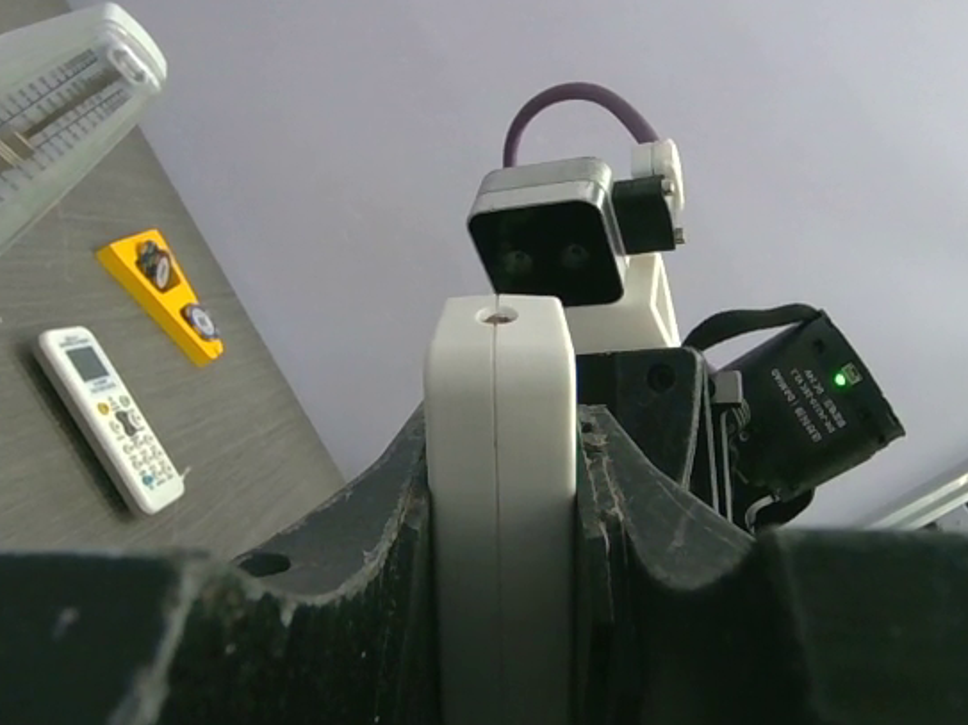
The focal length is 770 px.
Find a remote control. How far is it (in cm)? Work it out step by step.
Location: (90, 387)
Edge pixels: (54, 330), (165, 506)
Apparent size = sqrt((165 - 54)^2 + (506 - 330)^2) = 208 px
Physical size ≈ 13.1 cm
Depth = focal length * physical size / apparent size = 770 * 13.1 / 208 = 48.5 cm
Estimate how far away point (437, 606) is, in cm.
10.3
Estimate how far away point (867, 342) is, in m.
0.865
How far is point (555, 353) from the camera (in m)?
0.104
